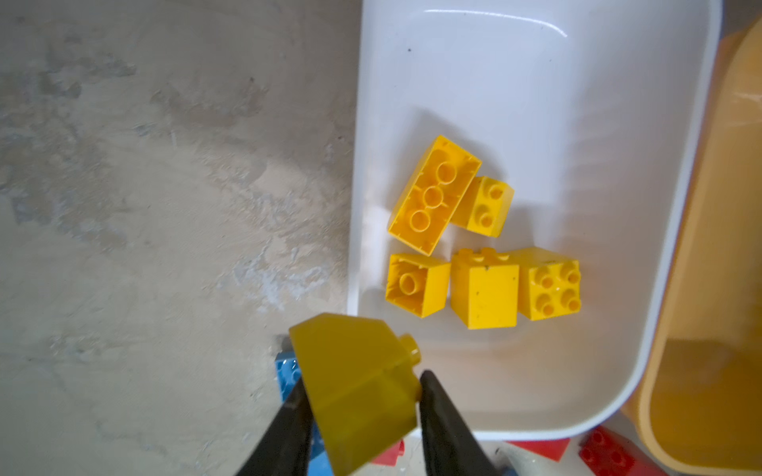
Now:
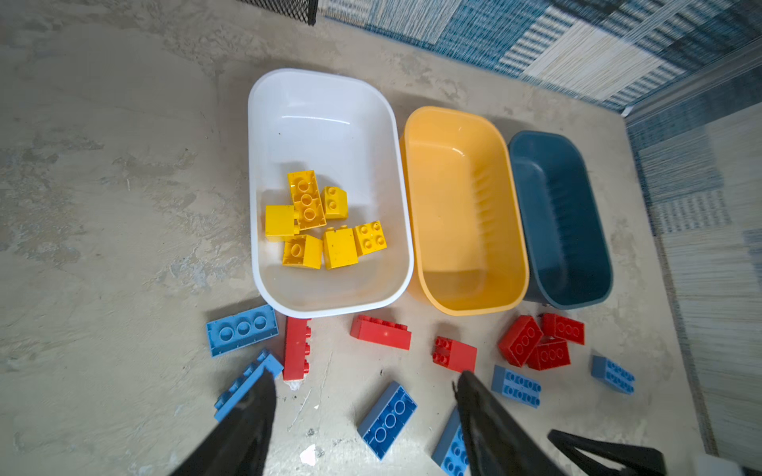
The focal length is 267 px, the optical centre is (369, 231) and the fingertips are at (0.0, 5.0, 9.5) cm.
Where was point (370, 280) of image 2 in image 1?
[521, 354]
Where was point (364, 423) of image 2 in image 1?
out of view
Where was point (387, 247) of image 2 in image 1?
[577, 312]
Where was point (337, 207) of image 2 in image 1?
[492, 223]
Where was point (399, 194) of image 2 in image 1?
[659, 217]
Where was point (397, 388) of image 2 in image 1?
out of view
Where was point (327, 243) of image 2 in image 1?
[466, 285]
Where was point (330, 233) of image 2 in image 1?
[478, 271]
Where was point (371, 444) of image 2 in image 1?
out of view
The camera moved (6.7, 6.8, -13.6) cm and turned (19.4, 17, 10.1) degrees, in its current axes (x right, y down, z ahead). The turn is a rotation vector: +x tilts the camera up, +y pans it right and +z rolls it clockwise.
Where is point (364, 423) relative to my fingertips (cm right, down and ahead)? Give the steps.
Match in image 1: out of view, so can't triangulate
Depth ~ 29.0 cm
Right of the camera ~ -0.5 cm
Down from the camera ~ 19.6 cm
Offset = (right, down, depth) - fingertips = (-0.5, 19.6, 29.0) - (0.0, 5.0, 9.5) = (-0.5, 14.6, 19.5) cm
Between the fingers? no
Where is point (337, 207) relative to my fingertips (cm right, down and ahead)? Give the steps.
Match in image 1: (492, 223)
Lens distortion: small
Corrected for the turn = (492, 223) rotated by (-19.4, -17, -10.1) degrees = (412, 299)
Shift in y = 299 - 207 = 92 px
Pixels from centre = 299 - 231 = 68 px
Depth = (focal length * move down - pixels from centre * move ahead) / shift = (267 * 6.8 - 68 * (-13.6)) / 92 = (1815.6 - (-924.8)) / 92 = 2740.4 / 92 = 29.8 cm
Right of the camera ~ -3.6 cm
Down from the camera ~ -2.5 cm
Offset = (right, down, depth) - fingertips = (-3.6, -2.5, 29.8) - (0.0, 5.0, 9.5) = (-3.6, -7.5, 20.3) cm
Between the fingers? no
